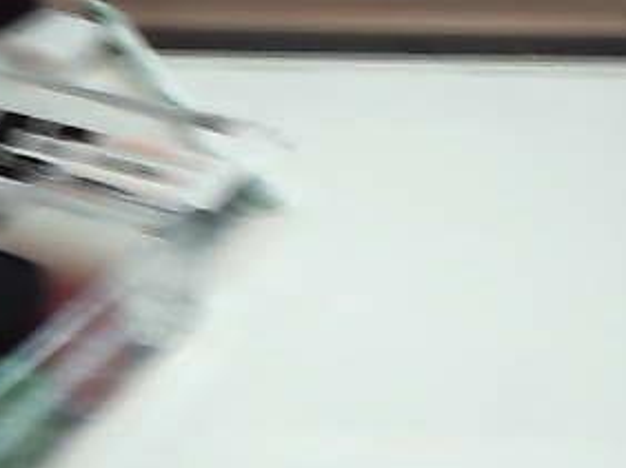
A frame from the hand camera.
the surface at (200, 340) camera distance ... 37.4 centimetres
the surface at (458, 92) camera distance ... 57.6 centimetres
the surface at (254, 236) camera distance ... 44.0 centimetres
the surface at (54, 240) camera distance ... 36.2 centimetres
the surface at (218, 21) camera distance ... 68.0 centimetres
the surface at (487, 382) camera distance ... 35.1 centimetres
